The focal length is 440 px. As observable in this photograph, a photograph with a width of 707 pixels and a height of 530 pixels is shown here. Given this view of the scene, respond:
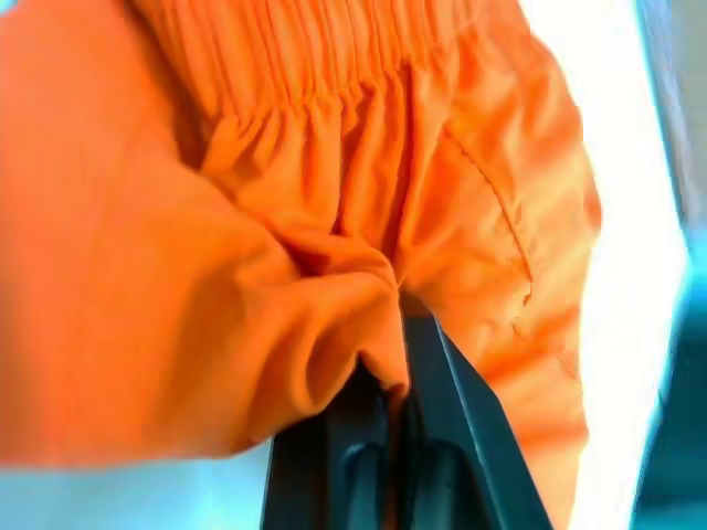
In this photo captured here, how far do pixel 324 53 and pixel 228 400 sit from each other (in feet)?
0.204

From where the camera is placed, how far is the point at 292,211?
0.256ft

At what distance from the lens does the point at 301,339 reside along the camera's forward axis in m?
0.061

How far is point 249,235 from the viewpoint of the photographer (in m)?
0.071

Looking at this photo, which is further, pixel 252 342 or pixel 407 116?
pixel 407 116

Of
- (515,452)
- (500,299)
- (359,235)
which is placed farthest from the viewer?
(500,299)

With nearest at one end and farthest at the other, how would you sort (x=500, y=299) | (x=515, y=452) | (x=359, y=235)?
(x=515, y=452) < (x=359, y=235) < (x=500, y=299)

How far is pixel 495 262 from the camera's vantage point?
10.4 cm

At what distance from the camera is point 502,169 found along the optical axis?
0.105 meters

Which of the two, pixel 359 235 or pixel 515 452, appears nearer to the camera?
pixel 515 452

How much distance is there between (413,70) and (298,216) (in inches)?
1.60

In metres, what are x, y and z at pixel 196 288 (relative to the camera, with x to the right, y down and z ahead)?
(-0.024, 0.004, 0.067)

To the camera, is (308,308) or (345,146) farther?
(345,146)

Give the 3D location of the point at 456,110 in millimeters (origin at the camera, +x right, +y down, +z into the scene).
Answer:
(24, -35, 99)

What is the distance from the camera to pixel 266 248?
7.1 centimetres

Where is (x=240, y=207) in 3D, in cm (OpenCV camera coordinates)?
(-1.9, -1.0, 7.4)

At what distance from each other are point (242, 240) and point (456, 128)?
5.7 centimetres

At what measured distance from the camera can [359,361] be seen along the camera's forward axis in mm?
63

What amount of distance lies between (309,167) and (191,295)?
0.032 m

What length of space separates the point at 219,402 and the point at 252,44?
0.058 m

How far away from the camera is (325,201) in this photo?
8.1 centimetres

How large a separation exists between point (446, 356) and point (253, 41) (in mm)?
61

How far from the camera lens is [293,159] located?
7.9 centimetres
